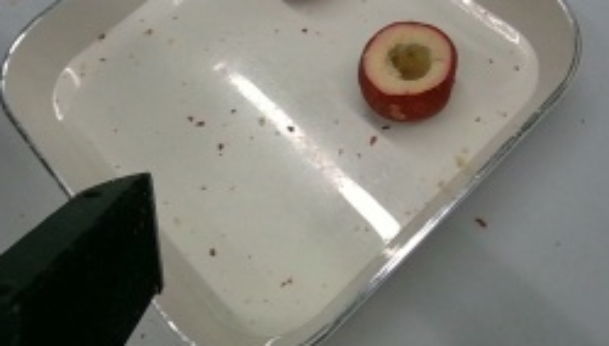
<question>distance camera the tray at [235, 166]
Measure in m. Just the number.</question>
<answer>0.172</answer>
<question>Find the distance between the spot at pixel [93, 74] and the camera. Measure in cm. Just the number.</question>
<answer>19.9</answer>
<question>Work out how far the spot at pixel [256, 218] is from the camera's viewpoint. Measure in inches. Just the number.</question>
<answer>6.5</answer>
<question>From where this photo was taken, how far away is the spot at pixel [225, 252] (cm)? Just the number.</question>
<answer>16.2</answer>
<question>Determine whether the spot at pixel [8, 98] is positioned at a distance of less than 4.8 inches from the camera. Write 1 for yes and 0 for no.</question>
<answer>0</answer>
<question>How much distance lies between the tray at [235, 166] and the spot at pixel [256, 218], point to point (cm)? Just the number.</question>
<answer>1.9</answer>
